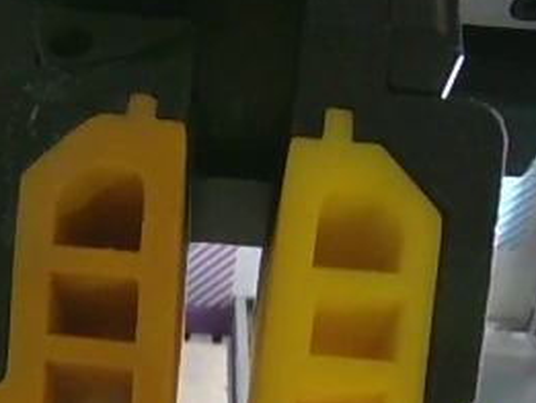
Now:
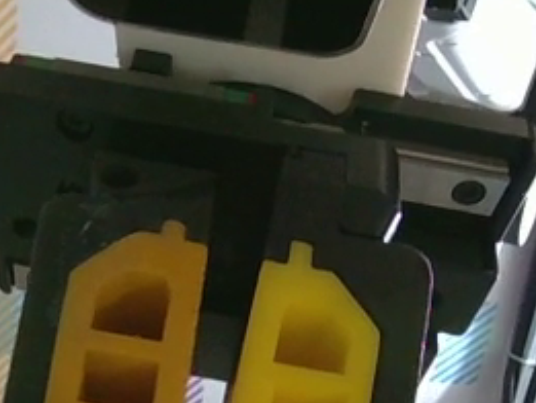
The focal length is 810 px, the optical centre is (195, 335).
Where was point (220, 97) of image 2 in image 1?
moved
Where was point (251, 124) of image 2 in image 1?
moved
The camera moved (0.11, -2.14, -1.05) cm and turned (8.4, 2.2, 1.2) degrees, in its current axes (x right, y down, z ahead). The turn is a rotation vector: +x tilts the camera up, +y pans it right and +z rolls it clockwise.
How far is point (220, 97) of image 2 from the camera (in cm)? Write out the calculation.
Match in image 1: it moved, so can't triangulate
Depth ≈ 14.1 cm
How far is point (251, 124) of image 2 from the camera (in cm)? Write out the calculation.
Match in image 1: it moved, so can't triangulate
Depth ≈ 13.6 cm
